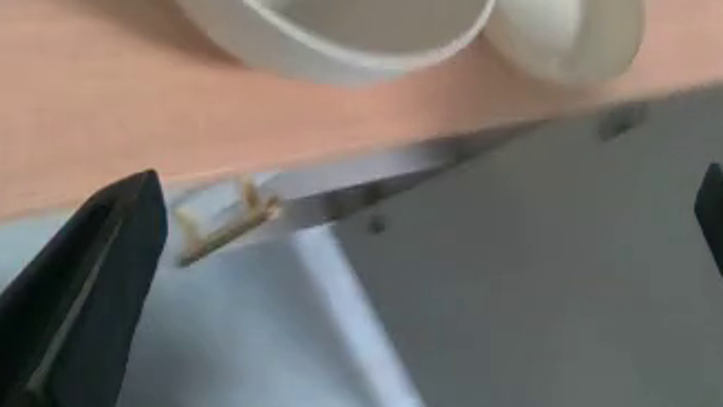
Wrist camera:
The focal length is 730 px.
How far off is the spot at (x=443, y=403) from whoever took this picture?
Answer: 1021 millimetres
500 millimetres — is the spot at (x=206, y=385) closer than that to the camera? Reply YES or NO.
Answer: NO
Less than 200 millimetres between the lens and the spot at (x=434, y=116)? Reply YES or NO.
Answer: NO
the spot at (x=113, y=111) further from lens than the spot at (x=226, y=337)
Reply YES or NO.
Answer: NO
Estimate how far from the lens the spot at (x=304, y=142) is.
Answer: 284 millimetres
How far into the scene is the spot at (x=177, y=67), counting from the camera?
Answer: 265 millimetres
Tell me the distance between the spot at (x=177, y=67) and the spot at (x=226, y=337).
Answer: 822 millimetres
